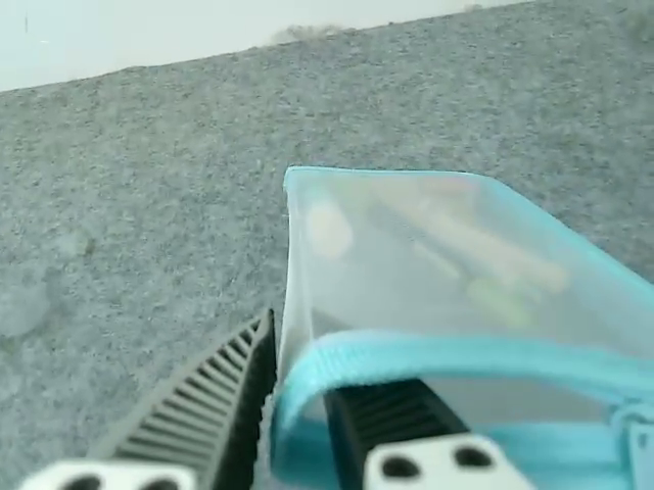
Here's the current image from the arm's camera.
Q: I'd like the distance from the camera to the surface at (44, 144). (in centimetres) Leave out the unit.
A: 31.1
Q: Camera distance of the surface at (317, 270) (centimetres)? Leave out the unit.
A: 22.1
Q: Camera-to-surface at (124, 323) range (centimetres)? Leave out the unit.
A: 23.2
